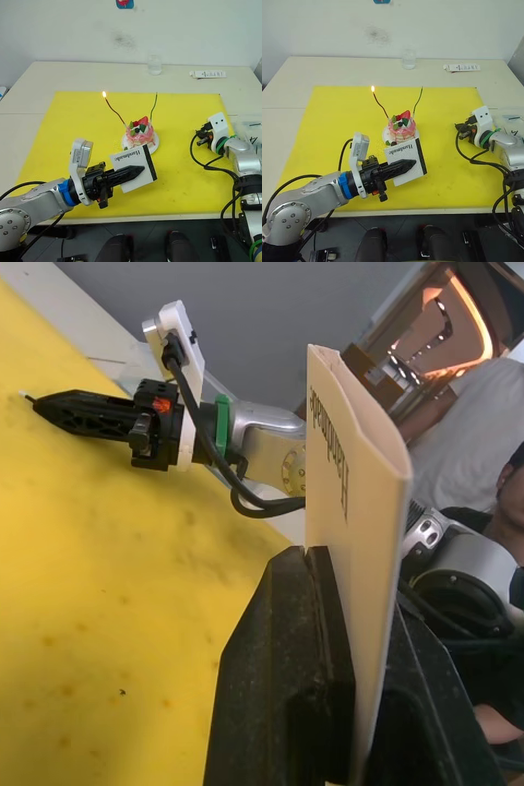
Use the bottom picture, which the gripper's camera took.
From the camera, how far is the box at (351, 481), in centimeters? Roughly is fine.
6cm

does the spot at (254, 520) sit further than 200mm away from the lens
Yes

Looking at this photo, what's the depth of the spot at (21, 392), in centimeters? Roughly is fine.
31cm

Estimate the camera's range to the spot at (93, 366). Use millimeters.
425mm

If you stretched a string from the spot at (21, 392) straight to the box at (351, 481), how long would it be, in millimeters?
322mm

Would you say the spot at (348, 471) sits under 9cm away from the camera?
Yes

